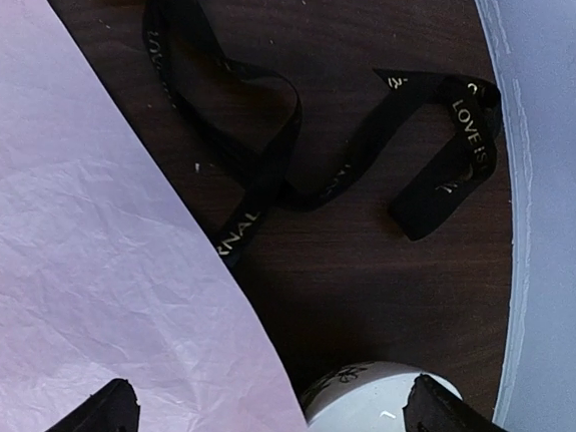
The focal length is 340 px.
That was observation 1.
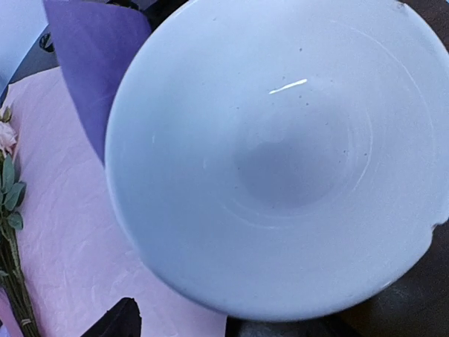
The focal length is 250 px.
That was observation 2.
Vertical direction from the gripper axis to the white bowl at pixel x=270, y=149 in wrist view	Up.
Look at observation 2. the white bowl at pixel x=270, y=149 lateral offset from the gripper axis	Right 0.021 m.
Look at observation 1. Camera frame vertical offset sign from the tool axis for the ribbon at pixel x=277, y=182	Up.
